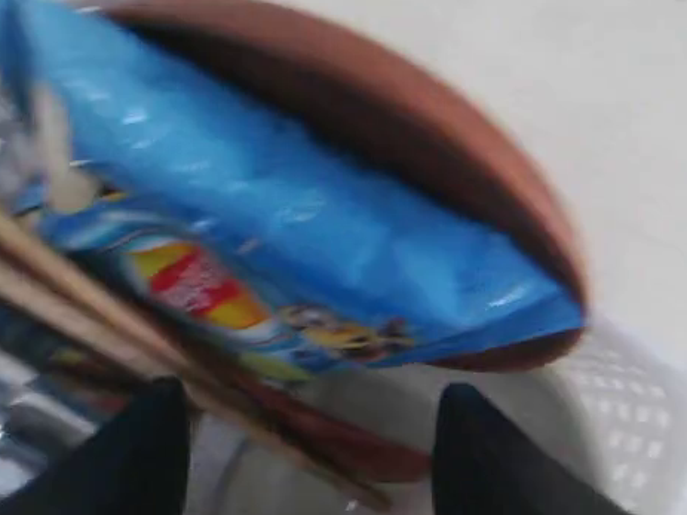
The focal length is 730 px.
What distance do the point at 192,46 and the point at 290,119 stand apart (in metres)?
0.024

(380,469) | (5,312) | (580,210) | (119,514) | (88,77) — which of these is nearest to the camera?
(119,514)

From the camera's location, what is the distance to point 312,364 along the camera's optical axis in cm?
20.4

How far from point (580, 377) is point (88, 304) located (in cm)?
20.8

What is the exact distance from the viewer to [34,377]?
0.185m

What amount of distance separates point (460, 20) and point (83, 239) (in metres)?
0.186

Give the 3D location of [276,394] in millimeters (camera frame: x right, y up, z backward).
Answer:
(-21, -43, -231)

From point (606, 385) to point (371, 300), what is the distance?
0.199m

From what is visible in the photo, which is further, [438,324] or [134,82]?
[438,324]

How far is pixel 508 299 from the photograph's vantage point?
0.501 feet

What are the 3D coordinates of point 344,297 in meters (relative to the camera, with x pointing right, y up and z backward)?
(0.000, -0.008, -0.148)

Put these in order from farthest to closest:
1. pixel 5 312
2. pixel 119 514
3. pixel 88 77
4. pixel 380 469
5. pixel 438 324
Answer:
1. pixel 380 469
2. pixel 5 312
3. pixel 438 324
4. pixel 88 77
5. pixel 119 514

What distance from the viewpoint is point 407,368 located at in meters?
0.272

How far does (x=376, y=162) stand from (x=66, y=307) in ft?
0.276

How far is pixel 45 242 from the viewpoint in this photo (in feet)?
0.551

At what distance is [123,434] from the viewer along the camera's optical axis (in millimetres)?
96

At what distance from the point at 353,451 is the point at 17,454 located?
0.111 metres

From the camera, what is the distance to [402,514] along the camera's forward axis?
27.7cm

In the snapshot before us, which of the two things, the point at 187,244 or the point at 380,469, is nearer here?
the point at 187,244

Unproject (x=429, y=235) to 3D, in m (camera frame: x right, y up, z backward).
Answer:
(0.017, 0.005, -0.149)

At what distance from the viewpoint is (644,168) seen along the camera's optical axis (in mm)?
319

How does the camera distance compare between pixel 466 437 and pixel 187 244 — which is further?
pixel 187 244

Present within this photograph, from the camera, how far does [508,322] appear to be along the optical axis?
157mm
